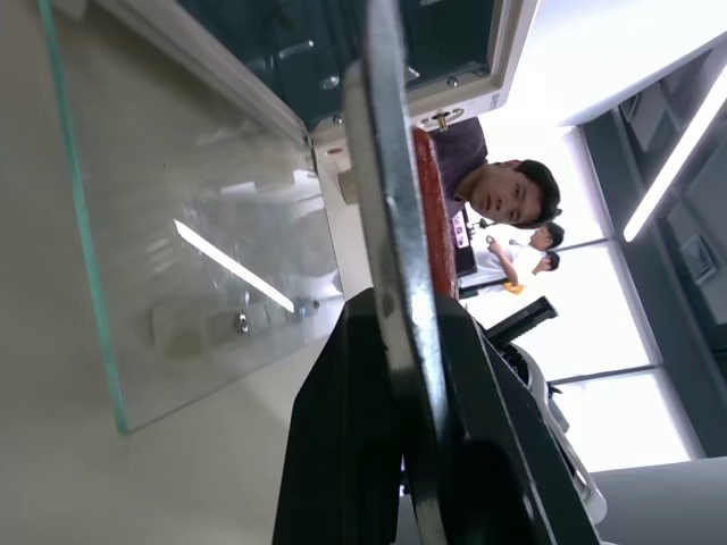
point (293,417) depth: 0.06 meters
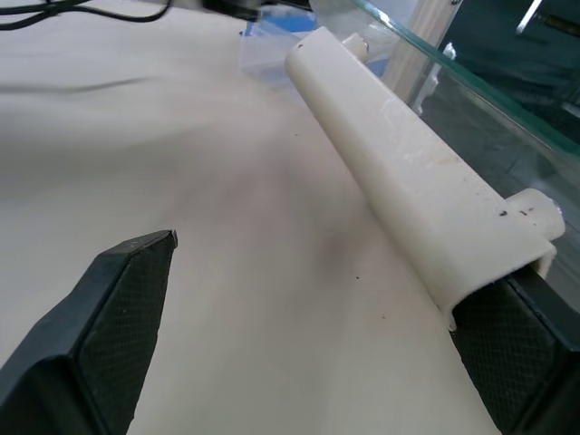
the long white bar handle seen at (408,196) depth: 0.08 meters
